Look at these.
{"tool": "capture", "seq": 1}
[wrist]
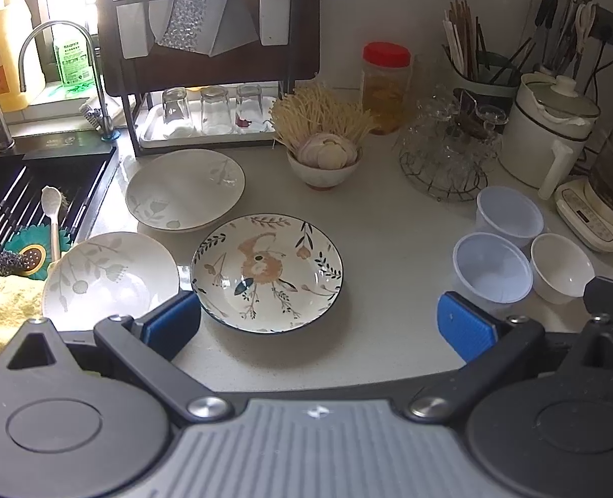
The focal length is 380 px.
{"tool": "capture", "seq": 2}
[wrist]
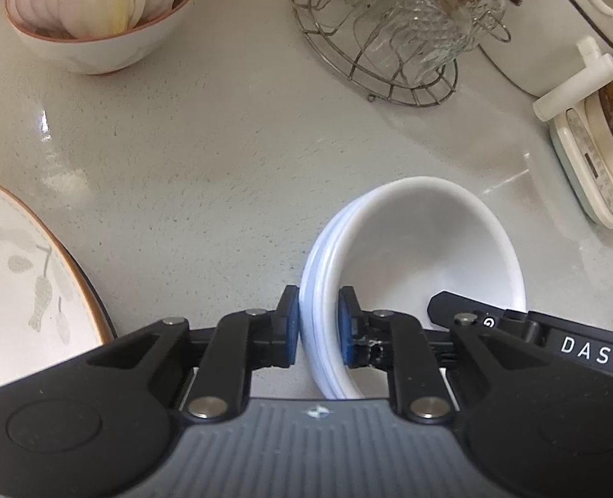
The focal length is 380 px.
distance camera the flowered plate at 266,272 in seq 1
~18.9 inches
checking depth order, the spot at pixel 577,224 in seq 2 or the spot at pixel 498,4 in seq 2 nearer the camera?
the spot at pixel 498,4 in seq 2
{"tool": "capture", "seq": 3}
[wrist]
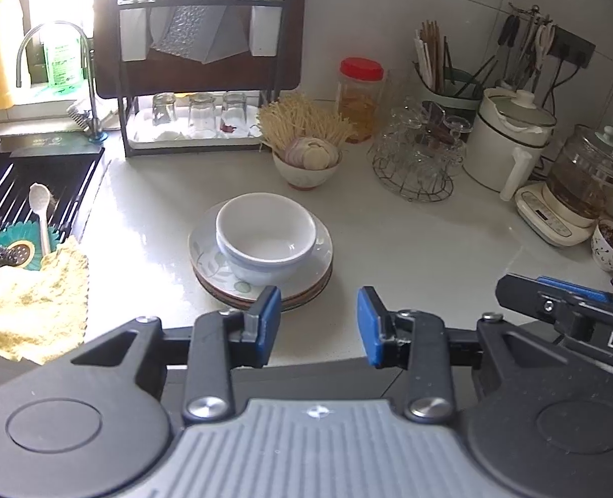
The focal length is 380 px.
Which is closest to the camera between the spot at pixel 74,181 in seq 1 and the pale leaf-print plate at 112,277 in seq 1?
the pale leaf-print plate at 112,277 in seq 1
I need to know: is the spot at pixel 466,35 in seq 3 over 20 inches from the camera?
yes
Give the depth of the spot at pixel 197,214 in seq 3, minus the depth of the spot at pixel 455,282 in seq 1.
3.4 inches
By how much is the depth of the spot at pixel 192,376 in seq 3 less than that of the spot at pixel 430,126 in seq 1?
19.2 inches
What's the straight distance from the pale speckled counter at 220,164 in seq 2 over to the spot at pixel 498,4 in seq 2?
~10.5 inches
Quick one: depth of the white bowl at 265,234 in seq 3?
~20.2 inches
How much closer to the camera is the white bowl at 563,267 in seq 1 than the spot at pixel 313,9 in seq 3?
6.4 inches
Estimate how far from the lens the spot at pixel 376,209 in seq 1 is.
~23.0 inches
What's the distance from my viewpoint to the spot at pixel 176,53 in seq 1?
~22.4 inches
